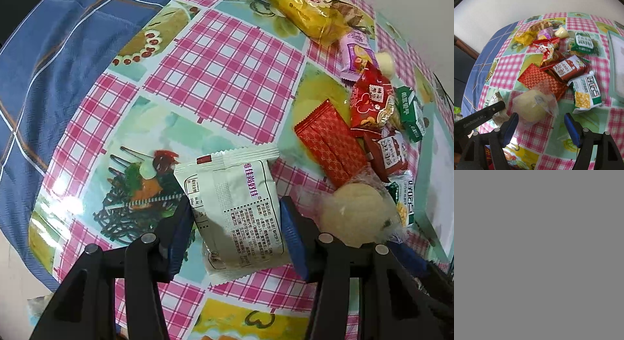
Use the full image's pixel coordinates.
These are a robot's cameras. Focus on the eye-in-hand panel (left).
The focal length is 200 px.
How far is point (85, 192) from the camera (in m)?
0.121
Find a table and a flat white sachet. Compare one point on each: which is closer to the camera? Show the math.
Table: pixel (229, 79), depth ~ 16.7 cm
Flat white sachet: pixel (235, 212), depth ~ 10.5 cm
Compare the depths: 10.5 < 16.7
Closer: flat white sachet
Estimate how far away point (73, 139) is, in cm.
12.6
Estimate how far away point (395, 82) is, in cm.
23.9
